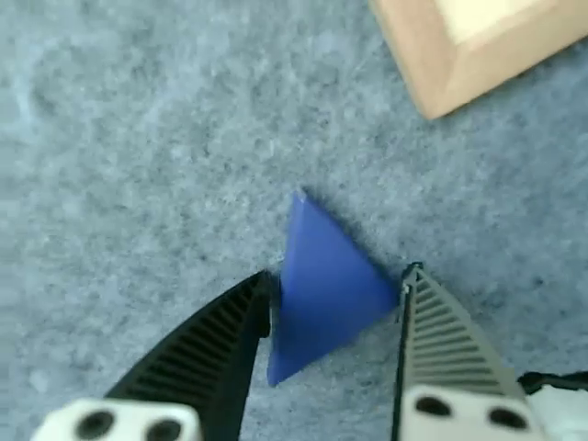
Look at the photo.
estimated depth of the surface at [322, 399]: 5.7 inches
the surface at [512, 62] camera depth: 3.5 inches
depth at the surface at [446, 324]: 3.8 inches
